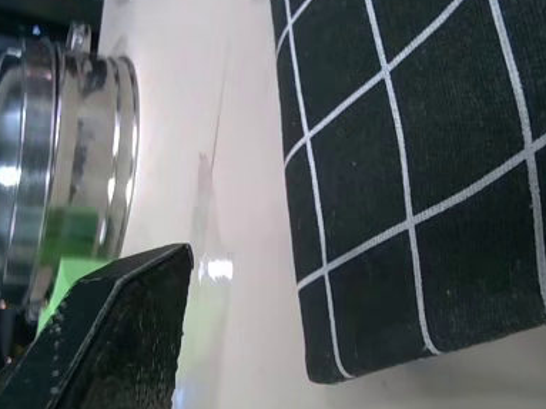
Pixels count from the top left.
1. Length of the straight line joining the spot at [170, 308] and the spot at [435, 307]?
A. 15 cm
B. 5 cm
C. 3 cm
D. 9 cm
B
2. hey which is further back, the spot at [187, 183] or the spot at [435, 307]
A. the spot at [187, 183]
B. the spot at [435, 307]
A
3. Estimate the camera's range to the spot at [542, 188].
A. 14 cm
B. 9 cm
B
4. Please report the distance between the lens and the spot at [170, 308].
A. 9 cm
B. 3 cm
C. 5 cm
A
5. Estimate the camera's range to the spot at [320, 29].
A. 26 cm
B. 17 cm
B
